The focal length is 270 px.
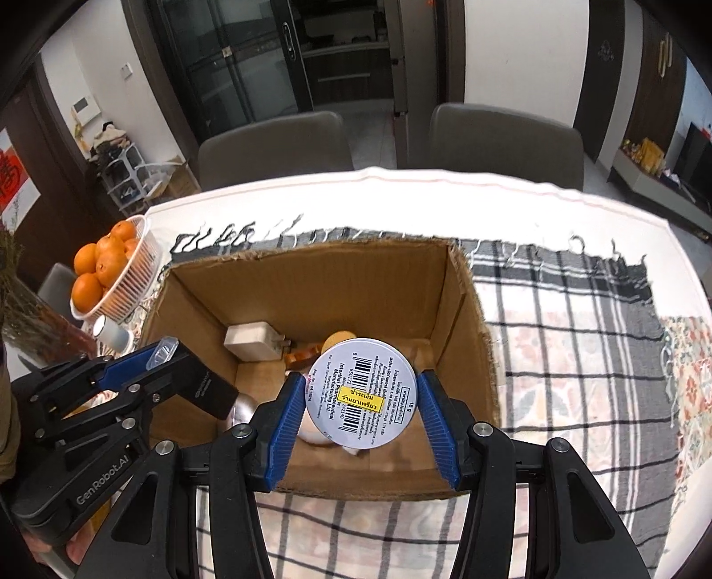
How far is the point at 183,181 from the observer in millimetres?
1301

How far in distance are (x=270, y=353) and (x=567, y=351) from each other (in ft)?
1.114

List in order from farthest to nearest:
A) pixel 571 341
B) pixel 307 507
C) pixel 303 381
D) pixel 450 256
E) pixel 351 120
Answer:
1. pixel 351 120
2. pixel 571 341
3. pixel 307 507
4. pixel 450 256
5. pixel 303 381

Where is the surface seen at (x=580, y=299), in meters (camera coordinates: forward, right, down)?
(0.286, 0.302, -0.011)

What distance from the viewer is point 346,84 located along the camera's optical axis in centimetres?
229.0

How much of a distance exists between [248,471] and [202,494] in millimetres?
277

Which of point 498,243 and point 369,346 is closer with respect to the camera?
point 369,346

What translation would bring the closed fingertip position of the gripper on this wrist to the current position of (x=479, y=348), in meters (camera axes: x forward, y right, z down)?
(0.004, 0.061, -0.015)

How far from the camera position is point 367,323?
259 millimetres

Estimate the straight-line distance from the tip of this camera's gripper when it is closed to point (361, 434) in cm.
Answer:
2.8

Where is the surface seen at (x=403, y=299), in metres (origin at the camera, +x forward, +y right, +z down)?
(0.223, 0.036, -0.006)

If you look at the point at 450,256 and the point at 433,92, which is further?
the point at 433,92

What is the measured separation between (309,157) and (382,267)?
16.31 inches

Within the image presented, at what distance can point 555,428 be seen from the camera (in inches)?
8.53

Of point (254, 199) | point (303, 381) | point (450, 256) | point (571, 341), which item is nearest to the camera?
point (303, 381)

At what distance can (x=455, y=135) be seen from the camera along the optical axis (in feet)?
1.447

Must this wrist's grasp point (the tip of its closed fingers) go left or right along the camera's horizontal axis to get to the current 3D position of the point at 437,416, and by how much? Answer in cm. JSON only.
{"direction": "right", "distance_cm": 2.5}

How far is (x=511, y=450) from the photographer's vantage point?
2.54 inches

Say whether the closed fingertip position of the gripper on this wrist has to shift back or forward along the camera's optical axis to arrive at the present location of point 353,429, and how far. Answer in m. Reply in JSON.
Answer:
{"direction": "back", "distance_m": 0.020}

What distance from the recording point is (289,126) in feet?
1.470

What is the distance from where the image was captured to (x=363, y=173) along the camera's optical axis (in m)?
0.467

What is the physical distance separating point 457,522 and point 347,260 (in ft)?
0.843

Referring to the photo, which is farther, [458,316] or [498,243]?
[498,243]

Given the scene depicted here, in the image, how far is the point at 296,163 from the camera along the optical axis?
49.5cm

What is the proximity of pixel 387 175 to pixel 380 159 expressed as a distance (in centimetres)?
152.3

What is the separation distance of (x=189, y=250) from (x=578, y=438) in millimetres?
650

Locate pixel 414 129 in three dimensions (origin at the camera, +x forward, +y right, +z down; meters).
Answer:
(1.294, 0.306, -0.996)
